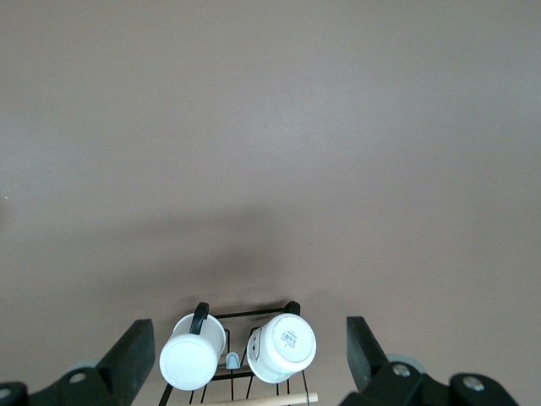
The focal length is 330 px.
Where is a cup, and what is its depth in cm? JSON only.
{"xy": [281, 348], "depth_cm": 48.8}
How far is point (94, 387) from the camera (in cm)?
9.8
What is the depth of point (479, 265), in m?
0.641
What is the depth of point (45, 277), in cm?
61.7
